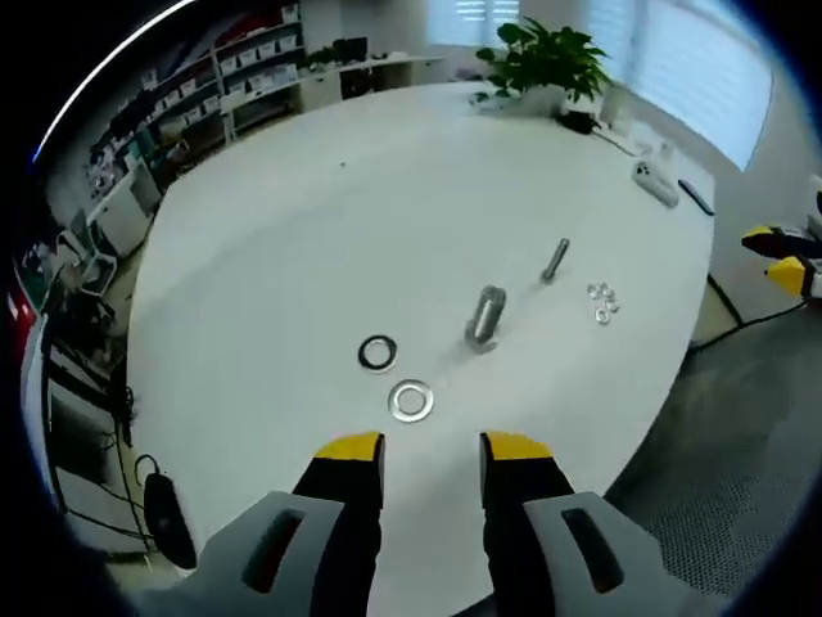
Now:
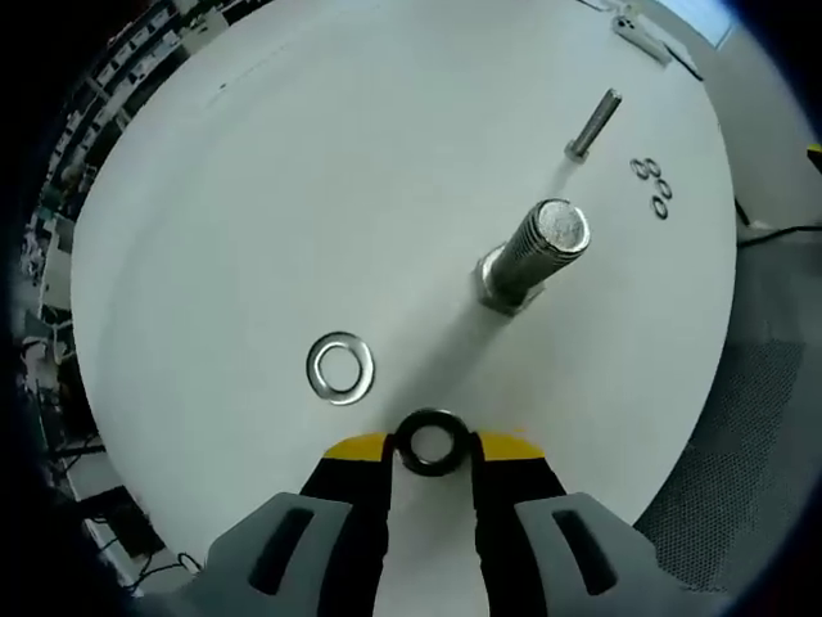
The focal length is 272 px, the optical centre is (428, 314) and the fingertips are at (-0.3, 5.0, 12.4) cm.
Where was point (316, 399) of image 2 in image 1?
[361, 369]
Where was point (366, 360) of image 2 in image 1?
[395, 353]
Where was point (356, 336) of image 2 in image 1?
[392, 340]
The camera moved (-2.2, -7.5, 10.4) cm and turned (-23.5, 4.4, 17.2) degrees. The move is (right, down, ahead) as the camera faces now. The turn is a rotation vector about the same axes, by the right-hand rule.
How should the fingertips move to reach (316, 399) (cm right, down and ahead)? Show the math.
Same point in image 1: (361, 369)
Lens distortion: small
With the camera's turn undone = (361, 369) rotated by (23.5, -4.4, -17.2) degrees = (342, 278)
Disparity in y = 278 - 399 = -121 px
Pixels from centre = 278 - 314 = -36 px
Depth = (focal length * move down - pixels from centre * move ahead) / disparity = (272 * (-7.5) - (-36) * 10.4) / (-121) = (-2040 - (-374.4)) / (-121) = -1665.6 / (-121) = 13.8 cm
Right of the camera: about -6.3 cm
Down from the camera: about 4.7 cm
From the fingertips = (right, down, depth) - fingertips = (-6.3, 4.7, 13.8) - (-0.3, 5.0, 12.4) = (-6.0, -0.3, 1.4) cm
If I closed now, would that point be between the fingertips? no
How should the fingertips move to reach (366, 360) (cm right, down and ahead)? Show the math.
Same point in image 1: (395, 353)
Lens distortion: small
With the camera's turn undone = (395, 353) rotated by (23.5, -4.4, -17.2) degrees = (369, 253)
Disparity in y = 253 - 360 = -107 px
Pixels from centre = 253 - 314 = -61 px
Depth = (focal length * move down - pixels from centre * move ahead) / disparity = (272 * (-7.5) - (-61) * 10.4) / (-107) = (-2040 - (-634.4)) / (-107) = -1405.6 / (-107) = 13.1 cm
Right of the camera = (x - centre x) * depth / focal length = (366 - 428) * 13.1 / 272 = -3.0 cm
Down from the camera = (y - centre y) * depth / focal length = (360 - 314) * 13.1 / 272 = 2.2 cm
From the fingertips = (right, down, depth) - fingertips = (-3.0, 2.2, 13.1) - (-0.3, 5.0, 12.4) = (-2.7, -2.8, 0.7) cm
If I closed now, would that point be between the fingertips? no
